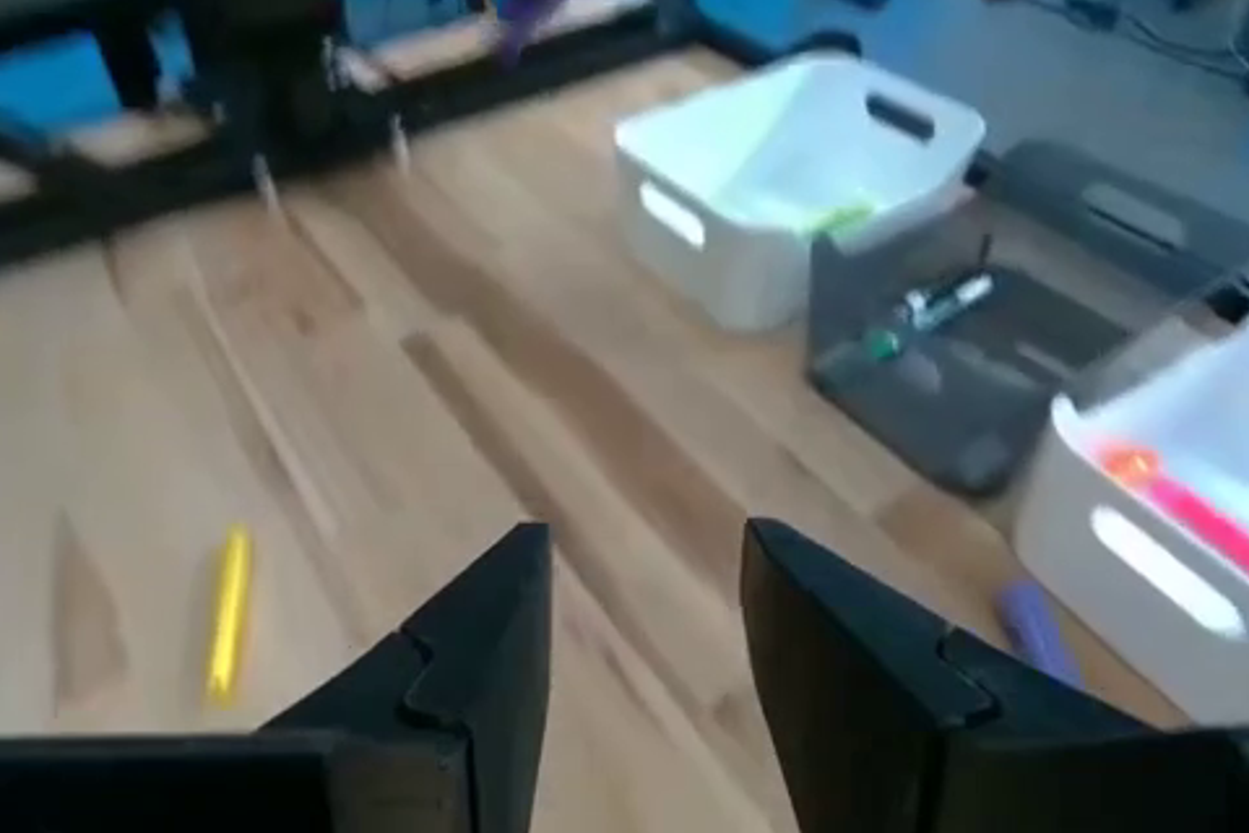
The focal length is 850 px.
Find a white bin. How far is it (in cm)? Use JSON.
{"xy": [810, 147], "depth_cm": 59.9}
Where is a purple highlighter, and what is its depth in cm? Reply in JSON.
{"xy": [1023, 602], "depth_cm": 35.0}
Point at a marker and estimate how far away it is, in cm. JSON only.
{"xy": [238, 542], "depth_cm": 39.3}
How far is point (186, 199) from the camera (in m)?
0.609
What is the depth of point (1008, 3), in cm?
307.1
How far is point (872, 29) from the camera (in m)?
2.987
